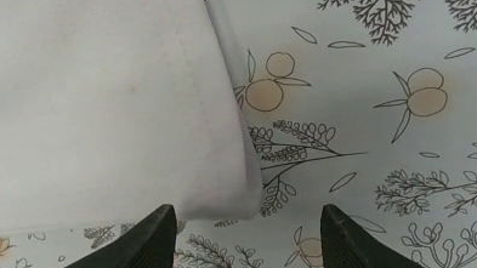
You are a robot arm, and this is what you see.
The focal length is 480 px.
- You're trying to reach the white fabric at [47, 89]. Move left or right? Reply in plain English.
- Hmm, left.
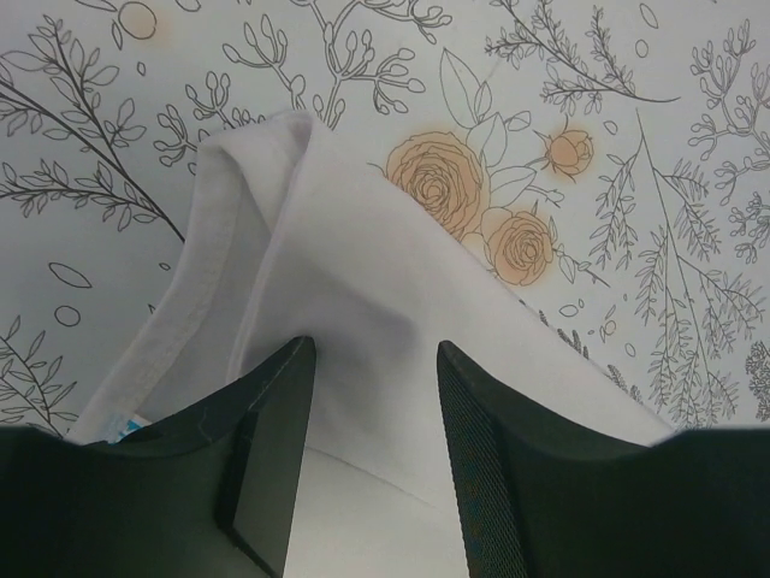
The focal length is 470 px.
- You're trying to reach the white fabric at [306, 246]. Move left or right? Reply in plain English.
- Hmm, left.
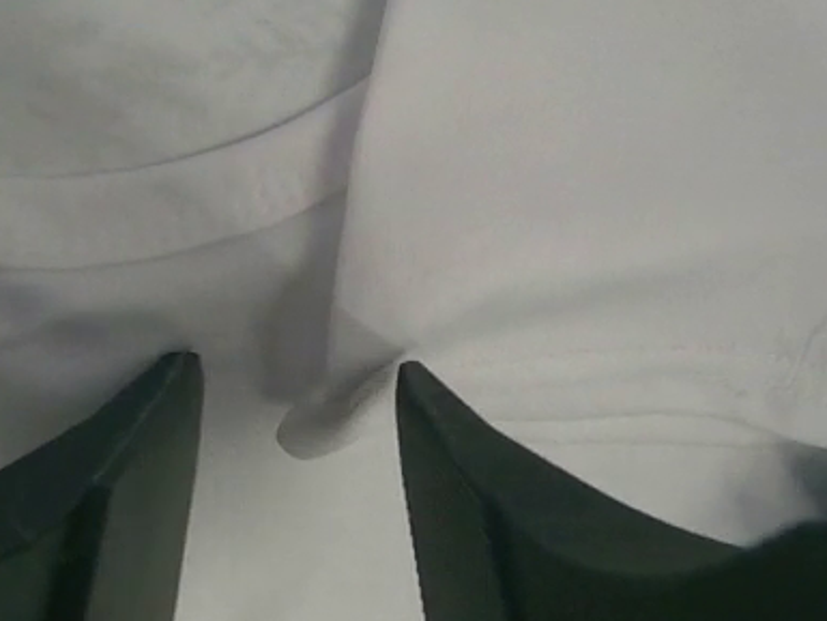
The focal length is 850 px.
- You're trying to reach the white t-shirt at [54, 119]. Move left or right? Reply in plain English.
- Hmm, left.
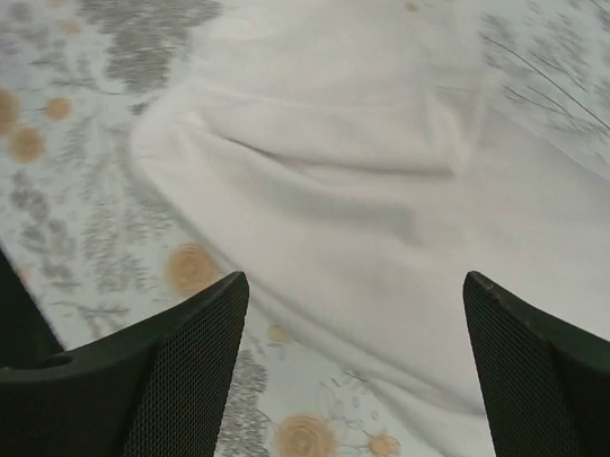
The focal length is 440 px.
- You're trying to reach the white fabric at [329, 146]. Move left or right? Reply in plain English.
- Hmm, left.
